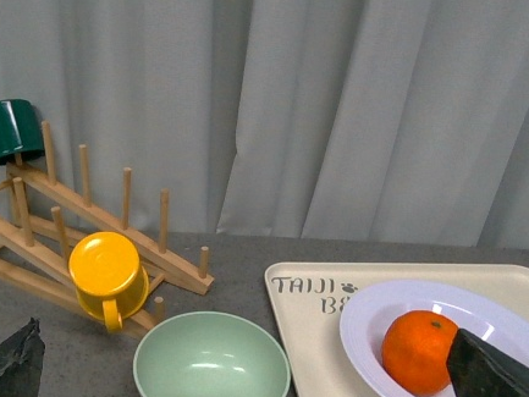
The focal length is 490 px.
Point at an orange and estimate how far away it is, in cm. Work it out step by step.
Pixel: (418, 341)
Opposite edges: (411, 392), (423, 310)
Size in the image = √((423 − 411)² + (392 − 310)²) = 83 px
Actual size ≈ 8.0 cm
Depth = focal length × actual size ÷ size in the image = 490 × 8.0 ÷ 83 = 47.2 cm
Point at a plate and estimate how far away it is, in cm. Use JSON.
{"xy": [376, 304], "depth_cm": 55.5}
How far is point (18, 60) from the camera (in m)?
0.604
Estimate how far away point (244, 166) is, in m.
0.652
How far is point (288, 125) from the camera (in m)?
0.633
